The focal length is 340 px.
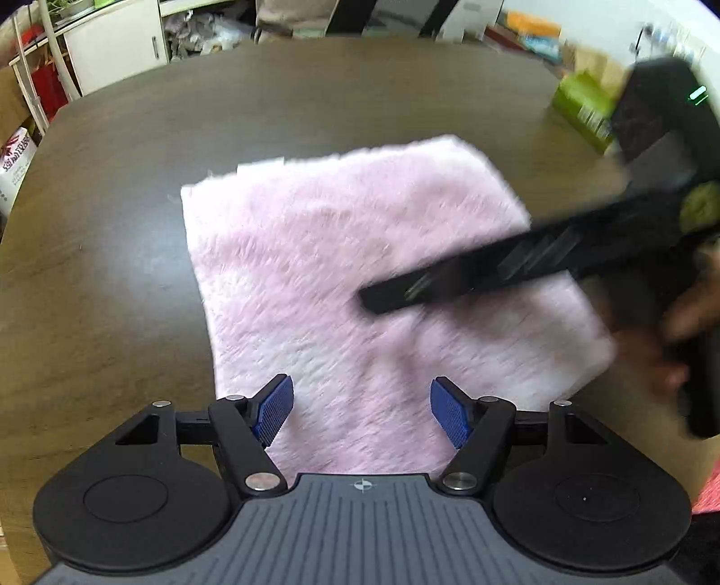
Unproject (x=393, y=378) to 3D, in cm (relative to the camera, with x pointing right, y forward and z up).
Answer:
(1.8, 18.1, -4.1)

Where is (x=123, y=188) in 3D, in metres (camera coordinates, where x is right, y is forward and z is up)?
(-0.209, 0.228, 0.101)

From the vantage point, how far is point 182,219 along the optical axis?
22.0cm

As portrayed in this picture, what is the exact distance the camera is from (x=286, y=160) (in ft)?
0.853

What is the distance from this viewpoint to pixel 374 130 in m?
0.295

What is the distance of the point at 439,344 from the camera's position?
192 mm

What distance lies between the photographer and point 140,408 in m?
0.158

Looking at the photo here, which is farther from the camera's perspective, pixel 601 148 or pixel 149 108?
pixel 601 148

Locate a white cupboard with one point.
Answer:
(117, 45)

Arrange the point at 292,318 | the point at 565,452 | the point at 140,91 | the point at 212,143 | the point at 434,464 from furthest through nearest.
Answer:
the point at 140,91 > the point at 212,143 > the point at 292,318 > the point at 434,464 > the point at 565,452

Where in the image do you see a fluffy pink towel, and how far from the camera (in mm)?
(324,270), 203 mm

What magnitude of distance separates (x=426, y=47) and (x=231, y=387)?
0.600 metres

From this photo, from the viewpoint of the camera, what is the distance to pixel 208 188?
233 millimetres

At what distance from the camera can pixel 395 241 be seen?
220 millimetres

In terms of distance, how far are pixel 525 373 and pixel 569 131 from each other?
423mm

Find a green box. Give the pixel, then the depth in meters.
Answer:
(585, 106), 0.372 meters

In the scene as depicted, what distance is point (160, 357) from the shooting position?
17.4 cm

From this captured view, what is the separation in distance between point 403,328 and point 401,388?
0.114 ft

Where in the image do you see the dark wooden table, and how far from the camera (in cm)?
[113, 252], 19.9 cm

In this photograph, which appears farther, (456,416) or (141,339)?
(141,339)

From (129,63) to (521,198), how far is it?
4.965 feet
